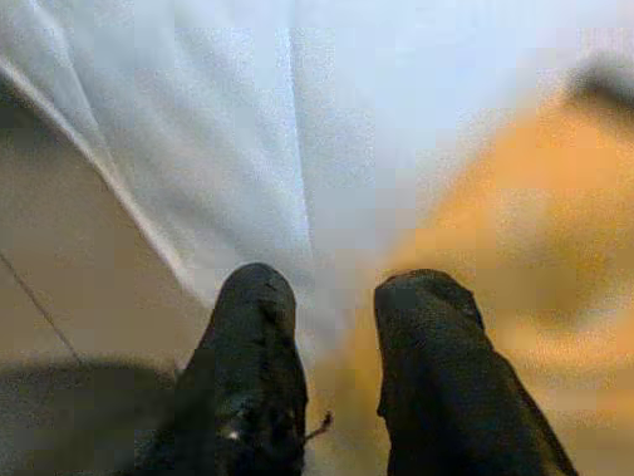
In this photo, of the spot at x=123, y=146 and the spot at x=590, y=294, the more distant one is the spot at x=123, y=146.
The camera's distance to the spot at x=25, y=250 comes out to 87.1cm.
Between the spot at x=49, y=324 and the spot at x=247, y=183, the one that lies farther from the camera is the spot at x=49, y=324.
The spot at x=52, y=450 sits 28.2cm from the camera.
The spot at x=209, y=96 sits 17.2cm from the camera.
